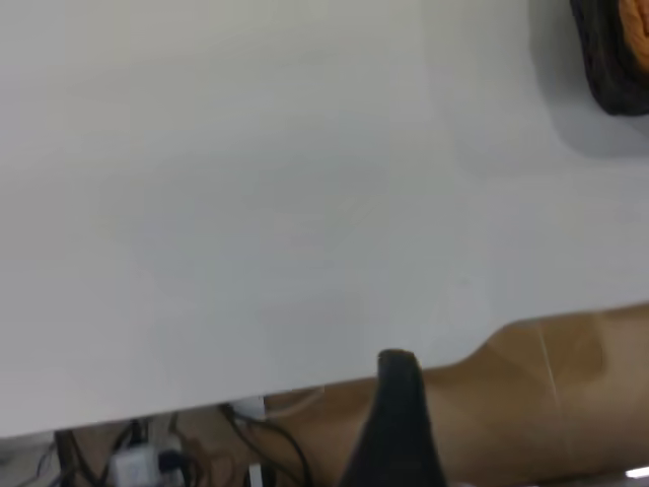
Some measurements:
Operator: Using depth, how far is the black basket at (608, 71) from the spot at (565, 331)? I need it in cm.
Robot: 89.2 centimetres.
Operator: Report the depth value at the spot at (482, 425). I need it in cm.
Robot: 119.9 centimetres.
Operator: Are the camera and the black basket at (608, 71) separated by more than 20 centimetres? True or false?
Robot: True.
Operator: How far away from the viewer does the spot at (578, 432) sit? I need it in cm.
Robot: 119.6 centimetres.
